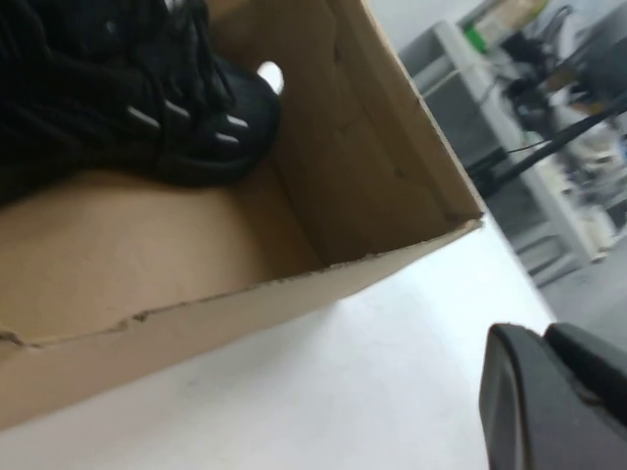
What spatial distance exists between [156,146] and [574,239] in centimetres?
99.8

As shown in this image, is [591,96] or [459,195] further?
[591,96]

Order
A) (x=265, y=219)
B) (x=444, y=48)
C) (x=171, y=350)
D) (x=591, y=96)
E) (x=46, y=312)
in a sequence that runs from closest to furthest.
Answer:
(x=171, y=350), (x=46, y=312), (x=265, y=219), (x=444, y=48), (x=591, y=96)

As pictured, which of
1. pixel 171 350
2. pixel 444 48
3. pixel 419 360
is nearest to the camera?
pixel 171 350

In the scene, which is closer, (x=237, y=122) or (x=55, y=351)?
(x=55, y=351)

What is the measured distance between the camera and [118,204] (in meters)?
0.32

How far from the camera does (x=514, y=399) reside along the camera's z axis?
82mm

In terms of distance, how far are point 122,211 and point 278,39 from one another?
0.599ft

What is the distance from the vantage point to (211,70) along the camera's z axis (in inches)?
11.95

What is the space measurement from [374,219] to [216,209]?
10.9 centimetres

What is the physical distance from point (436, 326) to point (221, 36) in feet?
0.97

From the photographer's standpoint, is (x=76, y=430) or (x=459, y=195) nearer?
(x=76, y=430)

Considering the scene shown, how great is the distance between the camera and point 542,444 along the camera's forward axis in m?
0.07

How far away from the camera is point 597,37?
159.4 centimetres

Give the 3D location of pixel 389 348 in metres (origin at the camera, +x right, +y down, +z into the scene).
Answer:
(0.060, 0.076, 0.452)

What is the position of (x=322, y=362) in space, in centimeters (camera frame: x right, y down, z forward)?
(0.8, 7.5, 38.7)

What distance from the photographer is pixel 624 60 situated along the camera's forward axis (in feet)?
5.24

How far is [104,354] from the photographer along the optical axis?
6.70 inches

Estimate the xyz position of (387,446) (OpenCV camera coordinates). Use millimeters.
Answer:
(51, 130, 392)

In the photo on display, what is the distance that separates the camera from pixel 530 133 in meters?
1.25

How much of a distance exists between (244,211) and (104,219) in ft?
0.35

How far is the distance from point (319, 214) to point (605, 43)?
1.50m

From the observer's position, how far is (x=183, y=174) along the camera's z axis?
0.35 metres
